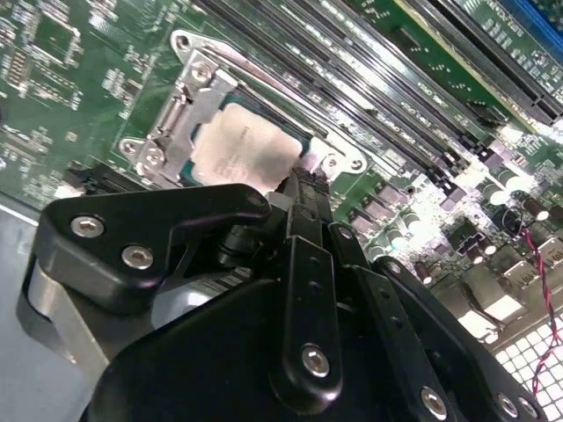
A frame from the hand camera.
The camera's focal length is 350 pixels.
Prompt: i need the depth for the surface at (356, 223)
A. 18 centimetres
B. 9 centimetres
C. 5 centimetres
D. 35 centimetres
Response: A. 18 centimetres

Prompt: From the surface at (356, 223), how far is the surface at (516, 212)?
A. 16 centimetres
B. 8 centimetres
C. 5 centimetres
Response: B. 8 centimetres

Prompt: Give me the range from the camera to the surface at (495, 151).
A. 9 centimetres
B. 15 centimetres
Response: B. 15 centimetres

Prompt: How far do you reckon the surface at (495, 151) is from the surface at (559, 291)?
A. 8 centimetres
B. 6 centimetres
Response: A. 8 centimetres

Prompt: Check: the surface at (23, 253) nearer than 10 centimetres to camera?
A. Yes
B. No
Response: B. No

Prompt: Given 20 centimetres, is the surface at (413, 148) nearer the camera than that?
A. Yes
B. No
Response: A. Yes

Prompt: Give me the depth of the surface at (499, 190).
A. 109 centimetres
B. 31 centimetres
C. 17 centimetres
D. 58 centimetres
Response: C. 17 centimetres

